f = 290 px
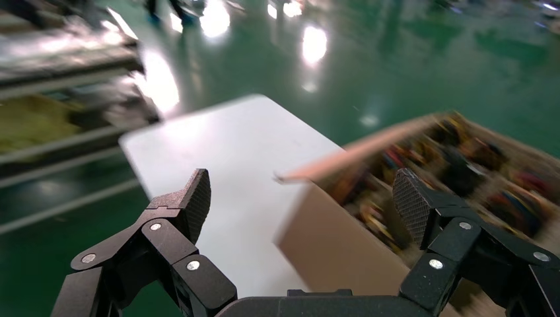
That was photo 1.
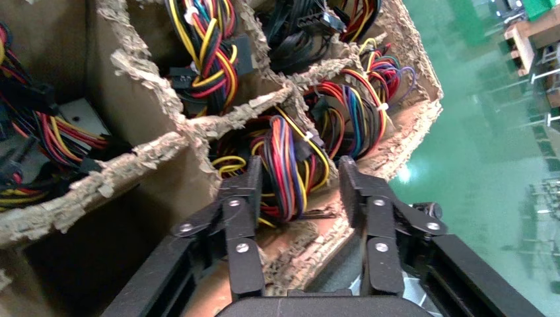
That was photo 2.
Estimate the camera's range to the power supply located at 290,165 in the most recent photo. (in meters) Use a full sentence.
The distance between the lens and the power supply located at 290,165 in the most recent photo is 0.184 m.
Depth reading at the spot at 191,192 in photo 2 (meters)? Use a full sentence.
The z-distance from the camera to the spot at 191,192 in photo 2 is 0.178 m.
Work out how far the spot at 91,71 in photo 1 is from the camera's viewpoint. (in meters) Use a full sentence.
The depth at the spot at 91,71 in photo 1 is 1.117 m.
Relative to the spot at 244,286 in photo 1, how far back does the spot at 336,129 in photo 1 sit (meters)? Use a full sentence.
The distance from the camera to the spot at 336,129 in photo 1 exceeds that to the spot at 244,286 in photo 1 by 1.626 m.
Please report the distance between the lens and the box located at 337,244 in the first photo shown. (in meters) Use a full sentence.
In camera coordinates, the box located at 337,244 in the first photo shown has a depth of 0.387 m.
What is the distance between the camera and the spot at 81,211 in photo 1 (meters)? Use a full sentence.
The camera sees the spot at 81,211 in photo 1 at a depth of 1.527 m.
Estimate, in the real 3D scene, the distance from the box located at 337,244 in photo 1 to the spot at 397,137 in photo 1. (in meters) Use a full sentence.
The actual distance between the box located at 337,244 in photo 1 and the spot at 397,137 in photo 1 is close to 0.256 m.
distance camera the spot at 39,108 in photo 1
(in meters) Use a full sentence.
The distance from the camera to the spot at 39,108 in photo 1 is 1.198 m.
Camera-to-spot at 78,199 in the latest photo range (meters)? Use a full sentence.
The spot at 78,199 in the latest photo sits 0.120 m from the camera.
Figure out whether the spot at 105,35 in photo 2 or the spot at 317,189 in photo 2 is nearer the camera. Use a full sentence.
Between the spot at 317,189 in photo 2 and the spot at 105,35 in photo 2, the lens is nearest to the spot at 105,35 in photo 2.
